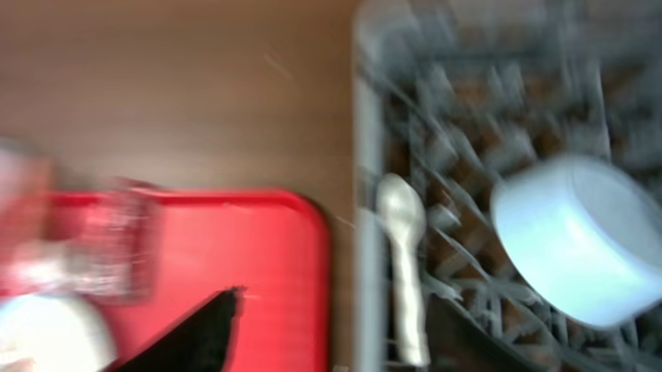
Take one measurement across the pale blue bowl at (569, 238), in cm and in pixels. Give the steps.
Actual span ≈ 11.4 cm
Edge pixels: (549, 159), (625, 321)
Span in pixels = √((625 − 549)² + (321 − 159)²) = 179 px
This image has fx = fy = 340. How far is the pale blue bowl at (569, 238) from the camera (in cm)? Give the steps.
Depth = focal length × actual span / span in pixels = 340 × 11.4 / 179 = 21.7 cm
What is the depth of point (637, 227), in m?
0.21
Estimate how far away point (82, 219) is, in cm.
38.6
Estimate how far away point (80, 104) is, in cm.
42.8
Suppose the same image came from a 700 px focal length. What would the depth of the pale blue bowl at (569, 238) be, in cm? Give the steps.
Depth = focal length × actual span / span in pixels = 700 × 11.4 / 179 = 44.6 cm
